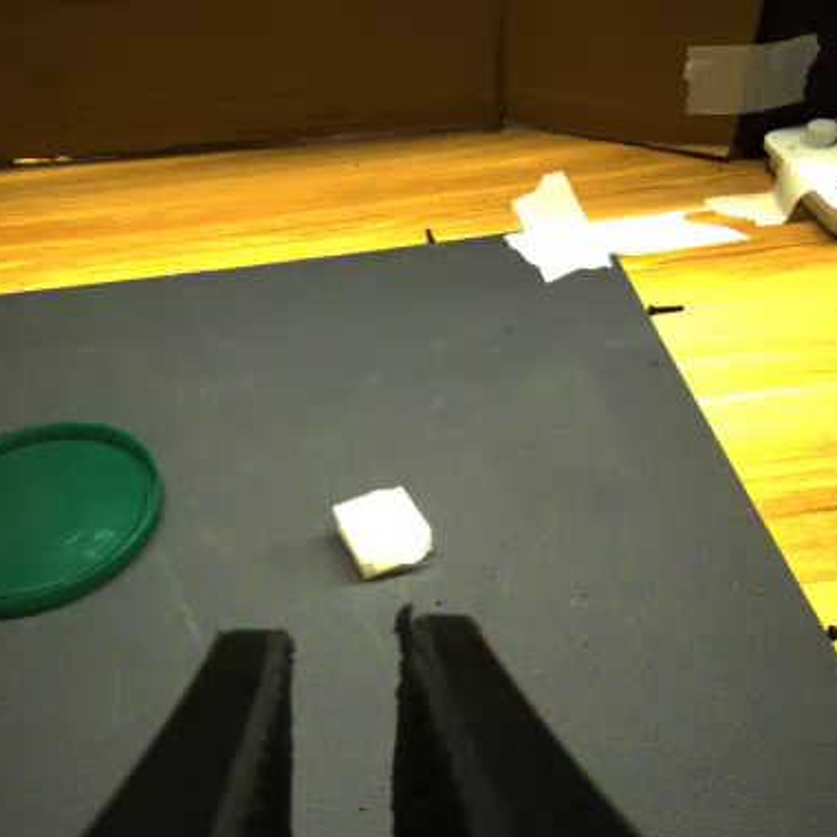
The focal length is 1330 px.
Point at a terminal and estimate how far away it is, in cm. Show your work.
Position in the image: (379, 531)
Endpoints: (344, 546), (423, 518)
Size in pixels = sqrt((423 - 344)^2 + (546 - 518)^2) = 84 px
Real size: about 2.3 cm
Depth = focal length * real size / size in pixels = 1330 * 2.3 / 84 = 36.4 cm
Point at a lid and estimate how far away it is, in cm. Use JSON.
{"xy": [36, 518], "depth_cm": 38.4}
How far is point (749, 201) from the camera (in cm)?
49.3
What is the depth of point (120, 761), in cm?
31.7
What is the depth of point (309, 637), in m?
0.342
